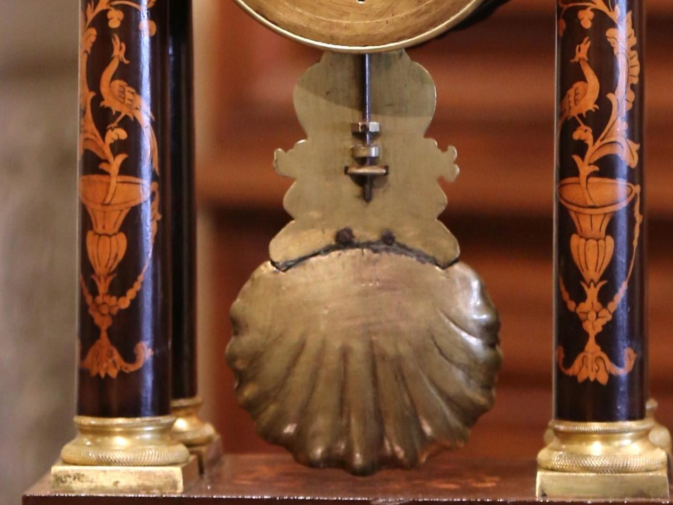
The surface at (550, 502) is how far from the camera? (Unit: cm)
~105 cm
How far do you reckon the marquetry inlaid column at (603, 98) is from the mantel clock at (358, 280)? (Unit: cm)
~11 cm
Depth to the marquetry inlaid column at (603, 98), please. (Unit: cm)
~106 cm
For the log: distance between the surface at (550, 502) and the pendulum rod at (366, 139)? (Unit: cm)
~14 cm
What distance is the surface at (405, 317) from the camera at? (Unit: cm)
~109 cm
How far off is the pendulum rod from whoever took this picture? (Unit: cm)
~109 cm
